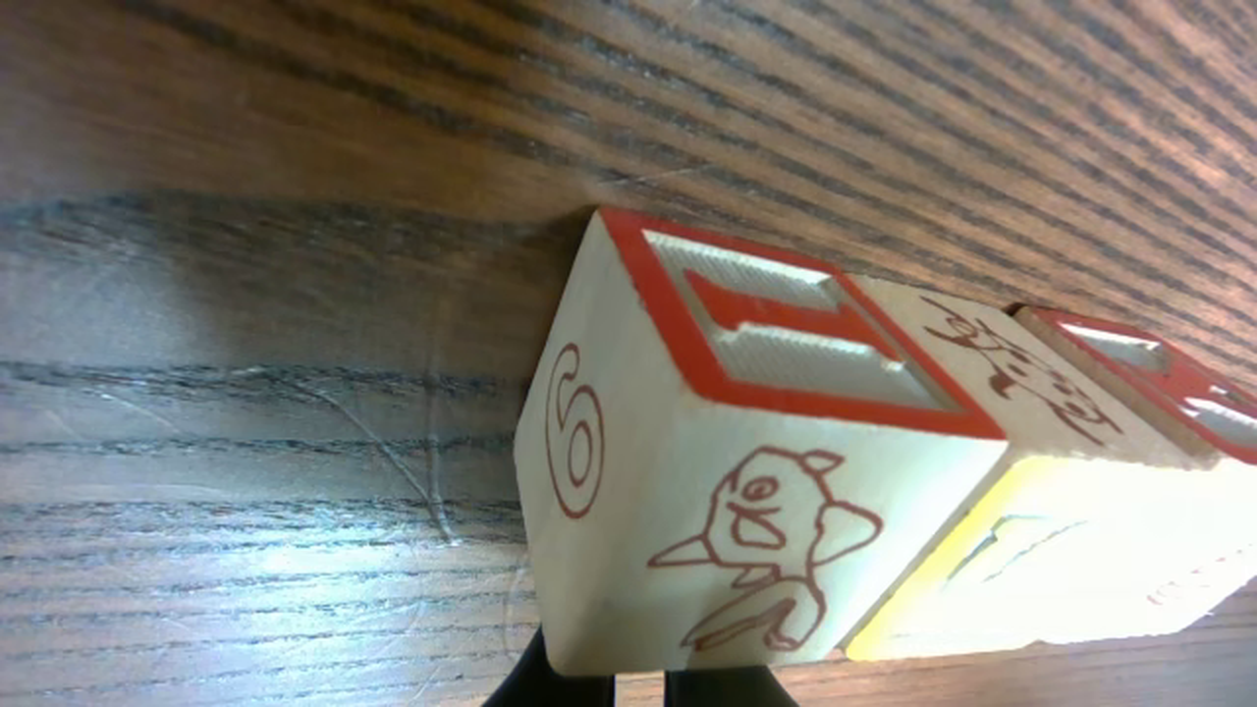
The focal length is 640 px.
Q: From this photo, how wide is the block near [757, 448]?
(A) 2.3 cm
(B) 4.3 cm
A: (B)
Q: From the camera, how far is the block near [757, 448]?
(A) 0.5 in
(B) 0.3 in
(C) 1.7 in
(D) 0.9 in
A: (C)
